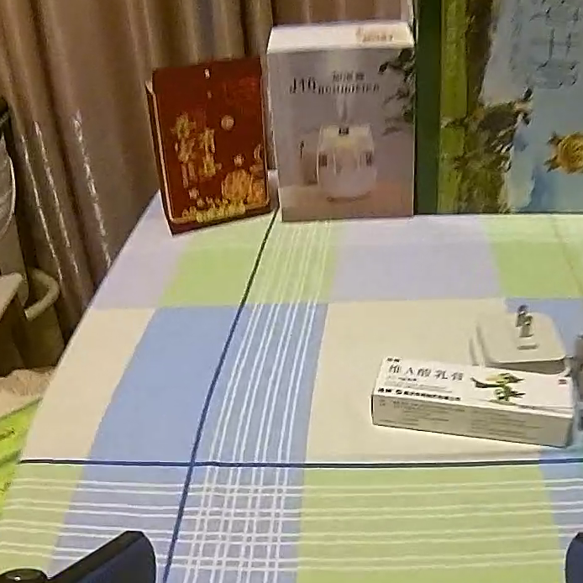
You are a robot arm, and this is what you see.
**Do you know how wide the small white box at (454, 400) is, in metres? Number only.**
0.046

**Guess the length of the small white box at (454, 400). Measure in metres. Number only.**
0.125

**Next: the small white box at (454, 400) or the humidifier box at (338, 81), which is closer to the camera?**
small white box

